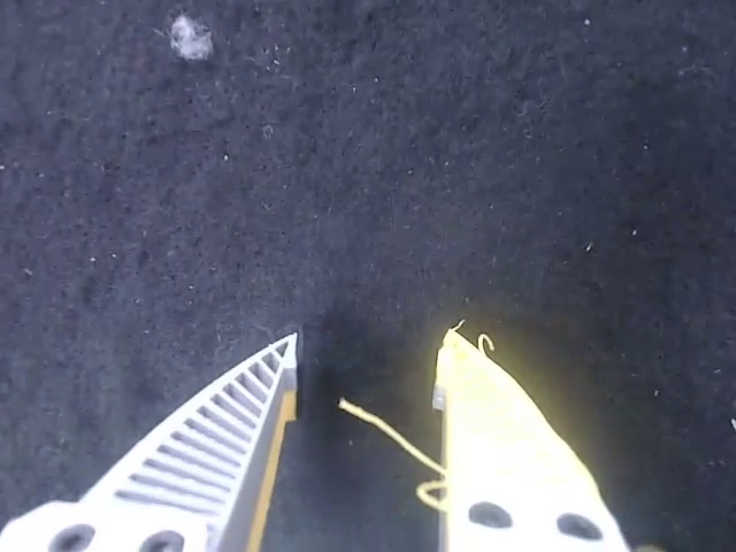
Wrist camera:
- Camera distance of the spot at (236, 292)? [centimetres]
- It's about 14.3 cm away.
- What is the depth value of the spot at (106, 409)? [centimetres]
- The spot at (106, 409) sits about 14.2 cm away.
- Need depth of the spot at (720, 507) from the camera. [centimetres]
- The camera is 13.8 cm from the spot at (720, 507).
